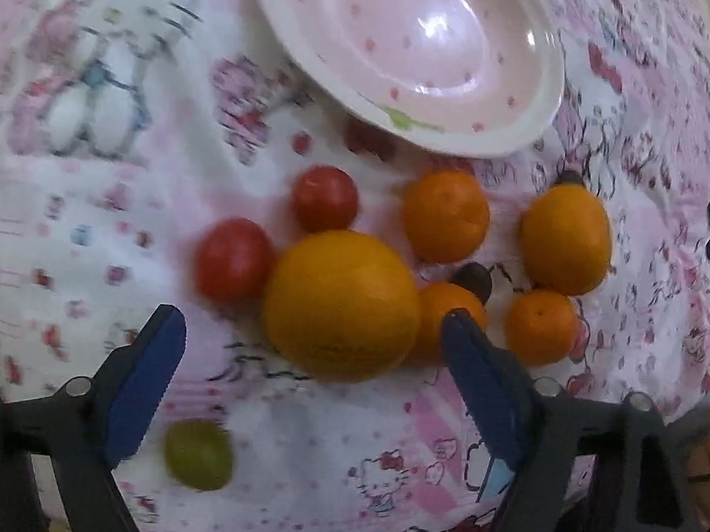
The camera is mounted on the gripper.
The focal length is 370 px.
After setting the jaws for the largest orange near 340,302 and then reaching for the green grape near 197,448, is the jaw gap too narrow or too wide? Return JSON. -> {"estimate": "too wide"}
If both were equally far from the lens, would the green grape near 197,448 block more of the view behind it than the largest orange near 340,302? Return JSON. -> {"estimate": "no"}
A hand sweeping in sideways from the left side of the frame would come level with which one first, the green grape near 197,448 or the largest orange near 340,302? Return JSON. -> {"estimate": "the green grape"}
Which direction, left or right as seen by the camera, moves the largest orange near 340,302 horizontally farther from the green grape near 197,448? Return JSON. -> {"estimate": "right"}
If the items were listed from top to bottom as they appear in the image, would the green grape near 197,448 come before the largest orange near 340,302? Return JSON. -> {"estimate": "no"}
